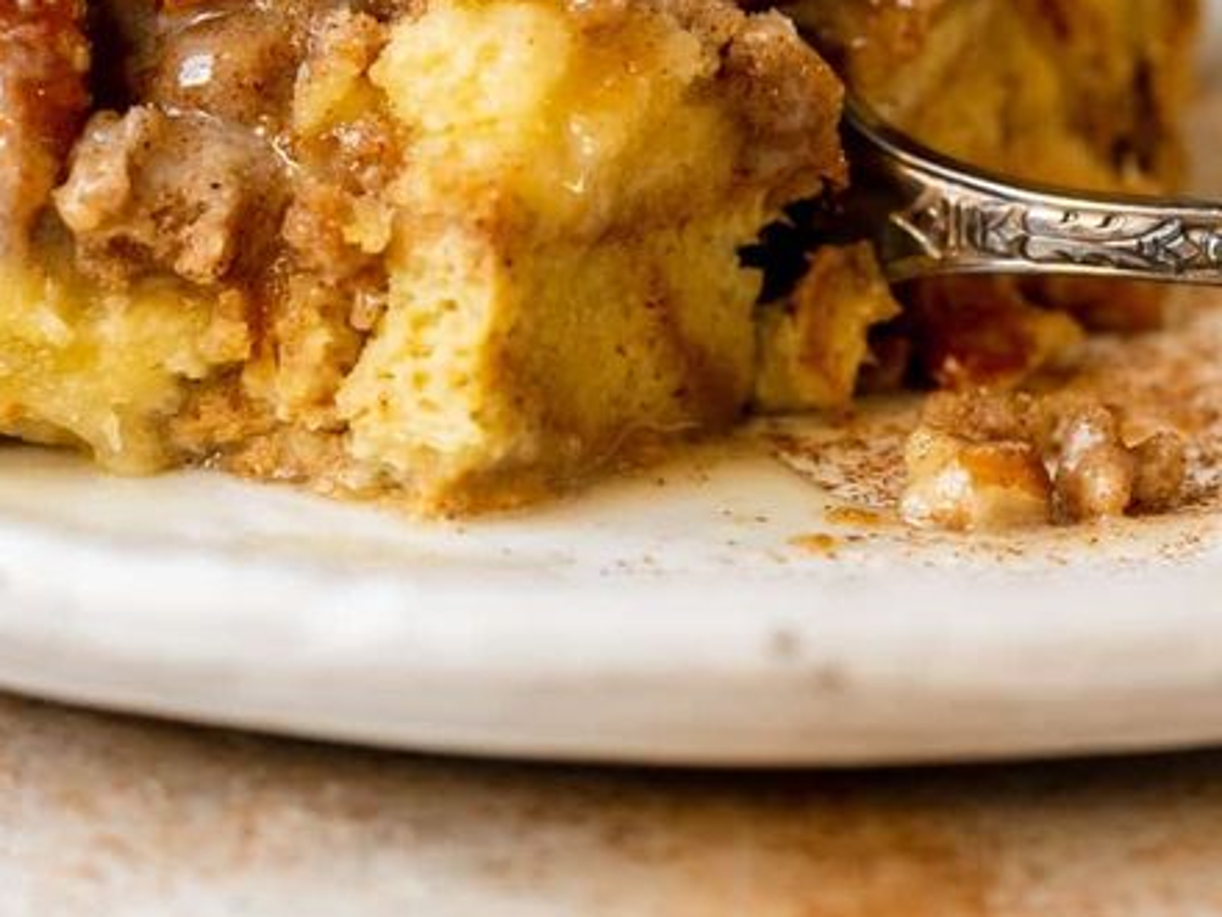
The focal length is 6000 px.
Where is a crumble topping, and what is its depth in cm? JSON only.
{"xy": [1034, 465], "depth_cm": 42.5}
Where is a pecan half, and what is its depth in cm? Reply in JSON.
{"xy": [1, 68], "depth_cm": 42.4}
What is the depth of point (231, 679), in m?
0.39
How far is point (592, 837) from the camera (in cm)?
40.4
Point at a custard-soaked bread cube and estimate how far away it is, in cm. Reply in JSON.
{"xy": [576, 226], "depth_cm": 42.4}
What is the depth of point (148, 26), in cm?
43.3
